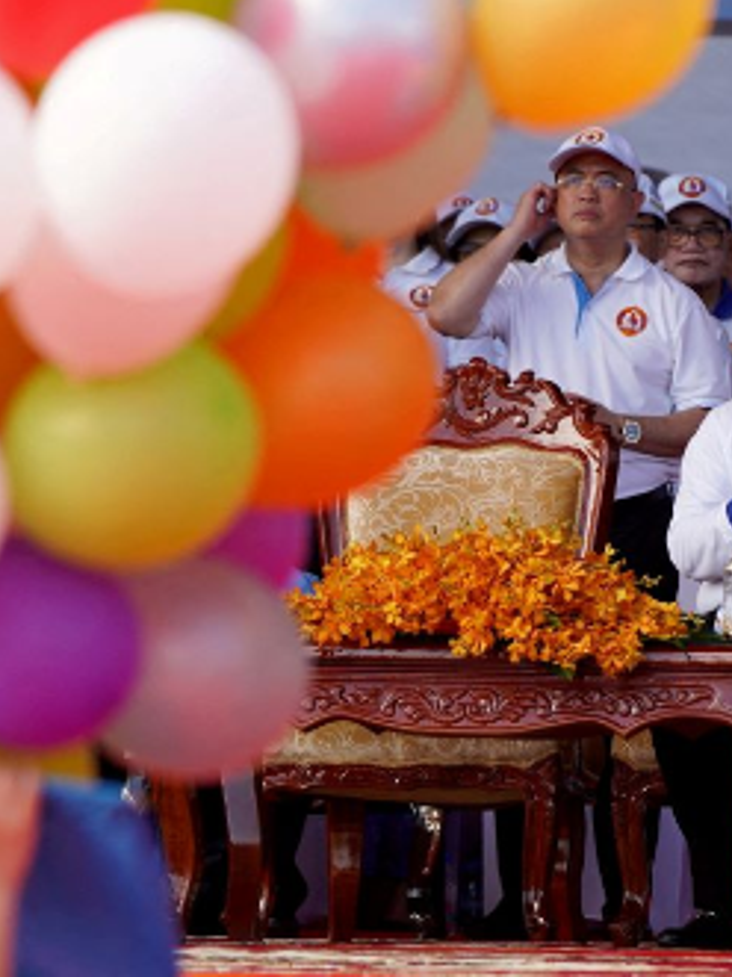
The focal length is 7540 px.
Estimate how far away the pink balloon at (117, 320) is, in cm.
763.6
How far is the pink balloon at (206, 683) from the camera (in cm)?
819.0
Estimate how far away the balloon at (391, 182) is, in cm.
854.4
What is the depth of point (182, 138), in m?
7.32
